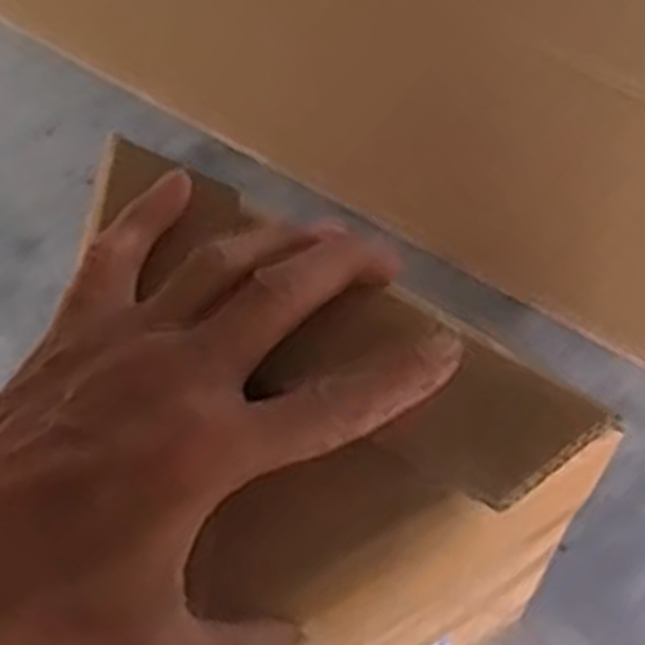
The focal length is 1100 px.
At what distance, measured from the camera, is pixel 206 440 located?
0.333m

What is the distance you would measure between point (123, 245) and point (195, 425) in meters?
0.080

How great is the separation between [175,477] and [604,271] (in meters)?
0.628

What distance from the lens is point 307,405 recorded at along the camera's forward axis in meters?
0.345

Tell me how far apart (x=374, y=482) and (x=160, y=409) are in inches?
2.90

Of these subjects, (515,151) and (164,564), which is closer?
(164,564)

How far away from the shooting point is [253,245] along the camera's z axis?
1.207 feet

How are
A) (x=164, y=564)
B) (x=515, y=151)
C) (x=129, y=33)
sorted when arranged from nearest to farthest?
(x=164, y=564), (x=515, y=151), (x=129, y=33)

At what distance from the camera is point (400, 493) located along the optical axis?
35.7cm

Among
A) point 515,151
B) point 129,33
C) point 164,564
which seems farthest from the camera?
point 129,33

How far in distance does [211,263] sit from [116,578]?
0.100 meters

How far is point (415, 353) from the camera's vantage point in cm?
36.0

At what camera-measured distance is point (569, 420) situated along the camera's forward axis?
0.357 meters

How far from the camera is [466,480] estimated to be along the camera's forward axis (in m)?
0.356

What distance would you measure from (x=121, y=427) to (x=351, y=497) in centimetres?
7.7

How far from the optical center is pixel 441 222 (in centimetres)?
96.8

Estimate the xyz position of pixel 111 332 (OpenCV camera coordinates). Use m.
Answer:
(-0.065, 0.002, 0.357)

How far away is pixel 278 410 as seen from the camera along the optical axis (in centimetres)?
34.3

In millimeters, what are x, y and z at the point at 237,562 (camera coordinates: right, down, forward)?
(-25, 73, 353)

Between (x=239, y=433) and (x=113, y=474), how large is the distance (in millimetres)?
38

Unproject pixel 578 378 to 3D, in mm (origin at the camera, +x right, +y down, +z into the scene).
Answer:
(185, 40, 785)
